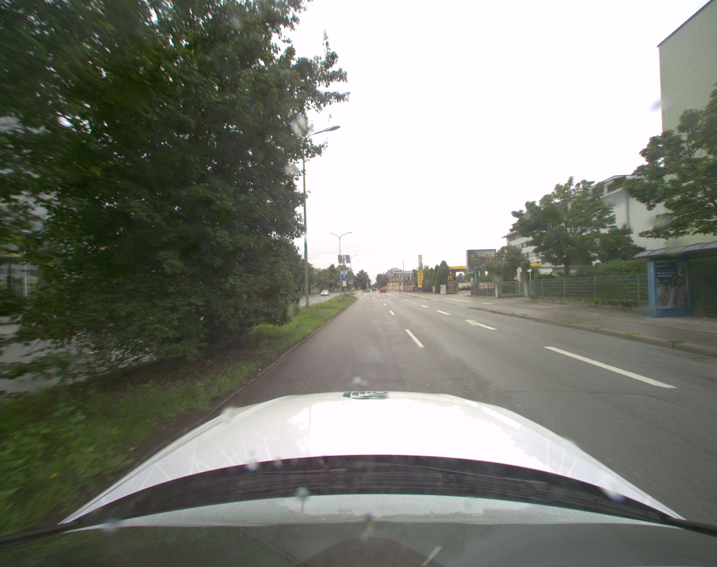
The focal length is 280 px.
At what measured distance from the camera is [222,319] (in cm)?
523

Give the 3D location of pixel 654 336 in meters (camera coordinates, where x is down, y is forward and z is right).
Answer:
(1.48, 7.68, 8.32)

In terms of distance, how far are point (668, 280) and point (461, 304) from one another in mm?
15579

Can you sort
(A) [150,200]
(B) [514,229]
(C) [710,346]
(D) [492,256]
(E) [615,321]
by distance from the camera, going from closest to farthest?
(A) [150,200] → (C) [710,346] → (E) [615,321] → (B) [514,229] → (D) [492,256]

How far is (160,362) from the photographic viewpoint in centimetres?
449

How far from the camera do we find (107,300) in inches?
157

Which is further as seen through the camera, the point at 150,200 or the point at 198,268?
the point at 198,268

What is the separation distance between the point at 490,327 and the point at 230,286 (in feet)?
31.7

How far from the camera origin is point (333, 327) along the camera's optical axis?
10920mm

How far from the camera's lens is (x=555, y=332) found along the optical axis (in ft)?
31.6

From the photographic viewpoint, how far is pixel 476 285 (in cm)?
3325

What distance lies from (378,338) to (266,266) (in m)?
4.13

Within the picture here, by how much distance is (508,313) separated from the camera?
15.5m

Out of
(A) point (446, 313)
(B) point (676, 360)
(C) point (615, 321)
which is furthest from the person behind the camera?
(A) point (446, 313)

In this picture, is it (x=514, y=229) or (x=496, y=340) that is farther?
(x=514, y=229)

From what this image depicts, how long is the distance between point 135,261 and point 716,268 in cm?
1777

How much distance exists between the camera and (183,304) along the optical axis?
13.5 ft

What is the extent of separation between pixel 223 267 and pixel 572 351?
7.90m

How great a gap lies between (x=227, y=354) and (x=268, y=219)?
103 inches

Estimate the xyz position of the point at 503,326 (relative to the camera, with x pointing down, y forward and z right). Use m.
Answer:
(1.70, 10.97, 5.77)

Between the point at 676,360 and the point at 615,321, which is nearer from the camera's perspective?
the point at 676,360

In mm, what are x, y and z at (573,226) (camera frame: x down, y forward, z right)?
(-3511, 17293, 13520)

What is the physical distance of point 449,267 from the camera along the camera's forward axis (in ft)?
199
